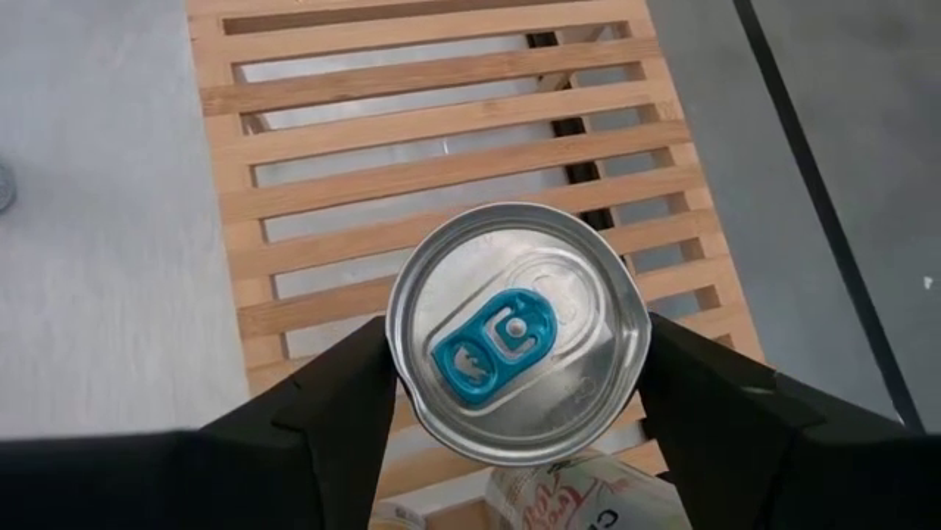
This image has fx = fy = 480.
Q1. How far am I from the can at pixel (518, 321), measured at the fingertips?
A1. 16 mm

